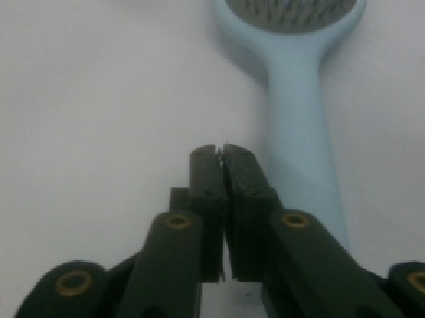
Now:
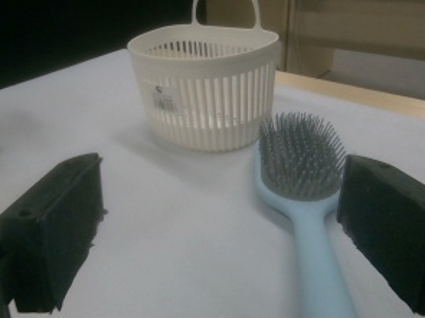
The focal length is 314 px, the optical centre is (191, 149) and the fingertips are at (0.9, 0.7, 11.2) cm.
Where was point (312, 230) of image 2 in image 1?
[298, 81]
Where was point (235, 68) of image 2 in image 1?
out of view
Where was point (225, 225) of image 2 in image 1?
[168, 73]
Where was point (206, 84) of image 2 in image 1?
out of view
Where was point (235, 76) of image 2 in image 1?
out of view
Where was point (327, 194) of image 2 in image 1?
[332, 19]
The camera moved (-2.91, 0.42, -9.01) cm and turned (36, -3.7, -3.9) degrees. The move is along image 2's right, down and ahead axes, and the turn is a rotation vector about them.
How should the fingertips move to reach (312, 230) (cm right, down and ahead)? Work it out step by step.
Same point in image 1: (298, 81)
Lens distortion: small
Corrected for the turn = (298, 81) rotated by (-36, 3.7, 3.9) degrees = (329, 298)
Parallax in y = 298 − 230 = 68 px
Pixels from centre = 298 − 149 = 149 px
Depth = (focal length × move down − pixels from centre × move ahead) / parallax = (314 × 0.42 − 149 × (-9.01)) / 68 = (131.88 − (-1342.49)) / 68 = 1474.37 / 68 = 21.7 cm
Right of the camera = (x − centre x) × depth / focal length = (312 − 191) × 21.7 / 314 = 8.4 cm
Down from the camera = (y − centre y) × depth / focal length = (230 − 149) × 21.7 / 314 = 5.6 cm
Offset = (right, down, depth) − fingertips = (8.4, 5.6, 21.7) − (0.9, 0.7, 11.2) = (7.5, 4.9, 10.5) cm
Between the fingers? no
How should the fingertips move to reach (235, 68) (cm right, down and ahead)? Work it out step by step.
Same point in image 1: out of view, so can't triangulate
Estimated depth ≈ 27.1 cm
Right of the camera = (x − centre x) × depth / focal length = (235 − 191) × 27.1 / 314 = 3.8 cm
Down from the camera = (y − centre y) × depth / focal length = (68 − 149) × 27.1 / 314 = -7.0 cm
Offset = (right, down, depth) − fingertips = (3.8, -7.0, 27.1) − (0.9, 0.7, 11.2) = (2.9, -7.7, 15.9) cm
Between the fingers? no
